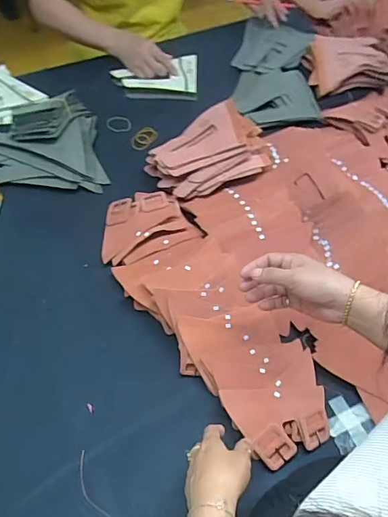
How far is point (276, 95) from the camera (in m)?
0.971
